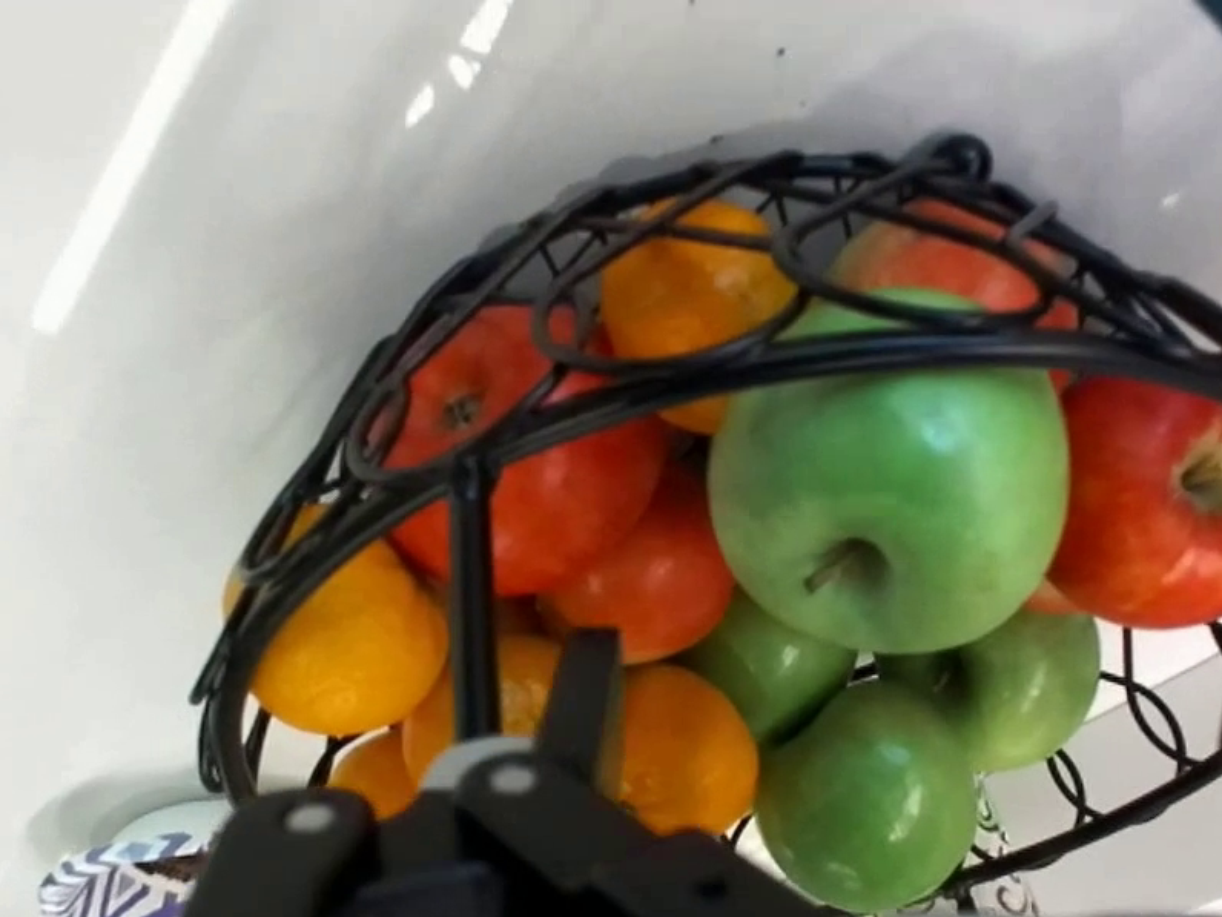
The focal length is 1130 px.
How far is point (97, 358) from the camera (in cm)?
29.7
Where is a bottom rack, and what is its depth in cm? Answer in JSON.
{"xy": [702, 374], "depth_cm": 18.8}
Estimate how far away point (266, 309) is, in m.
0.291
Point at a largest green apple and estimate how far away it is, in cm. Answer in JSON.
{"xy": [891, 490], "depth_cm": 19.9}
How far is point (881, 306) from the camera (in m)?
0.187
